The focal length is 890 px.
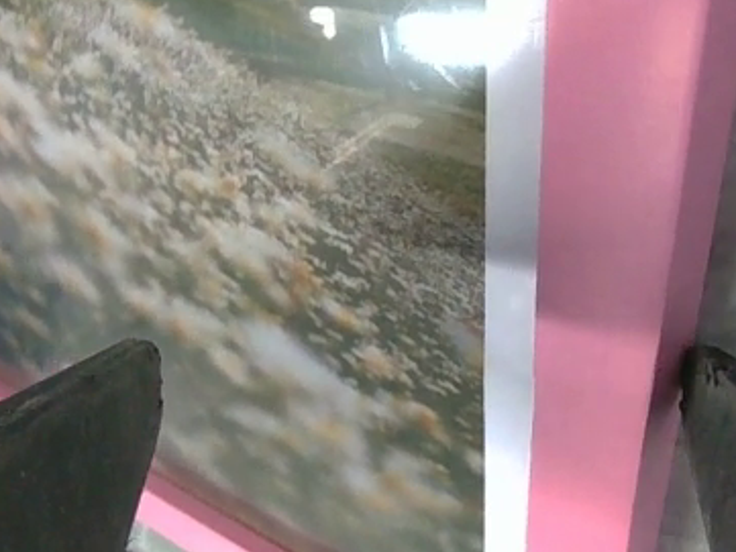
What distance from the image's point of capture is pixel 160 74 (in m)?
0.187

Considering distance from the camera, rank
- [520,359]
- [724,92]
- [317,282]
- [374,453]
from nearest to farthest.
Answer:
[724,92] → [520,359] → [317,282] → [374,453]

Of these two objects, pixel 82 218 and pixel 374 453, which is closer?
pixel 374 453

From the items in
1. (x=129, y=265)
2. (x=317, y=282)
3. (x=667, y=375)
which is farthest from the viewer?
(x=129, y=265)

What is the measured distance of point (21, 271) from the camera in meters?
0.279

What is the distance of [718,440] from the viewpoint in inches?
4.84

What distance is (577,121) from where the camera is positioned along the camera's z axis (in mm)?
119

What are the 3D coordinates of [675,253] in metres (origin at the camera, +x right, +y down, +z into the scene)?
(0.044, -0.003, 0.124)

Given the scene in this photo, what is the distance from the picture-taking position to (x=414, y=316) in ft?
0.581

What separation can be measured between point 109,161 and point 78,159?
13mm

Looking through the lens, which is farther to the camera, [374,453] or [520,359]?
[374,453]

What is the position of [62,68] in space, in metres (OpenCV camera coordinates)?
(-0.070, -0.048, 0.208)

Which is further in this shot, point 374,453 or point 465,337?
point 374,453

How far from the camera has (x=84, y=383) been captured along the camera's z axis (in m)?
0.123

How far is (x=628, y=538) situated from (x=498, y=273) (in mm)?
54

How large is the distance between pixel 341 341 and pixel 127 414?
0.067m

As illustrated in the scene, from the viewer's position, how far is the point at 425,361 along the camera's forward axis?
0.182 meters

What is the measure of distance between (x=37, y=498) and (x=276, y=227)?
9.0 centimetres

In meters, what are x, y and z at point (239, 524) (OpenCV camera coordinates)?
(-0.038, 0.076, 0.277)

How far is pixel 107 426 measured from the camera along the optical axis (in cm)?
13.0

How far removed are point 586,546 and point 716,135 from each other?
0.086 metres

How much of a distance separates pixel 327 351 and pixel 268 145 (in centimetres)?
5.0

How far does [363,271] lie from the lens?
0.589 feet
